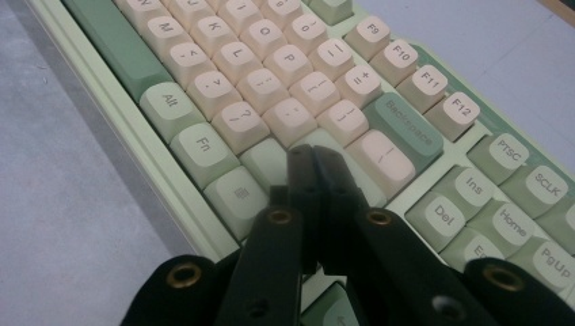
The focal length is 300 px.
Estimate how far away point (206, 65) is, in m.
0.126
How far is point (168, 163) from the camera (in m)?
0.110
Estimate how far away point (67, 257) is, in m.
0.108
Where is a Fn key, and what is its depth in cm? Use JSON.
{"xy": [201, 144], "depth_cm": 10.9}
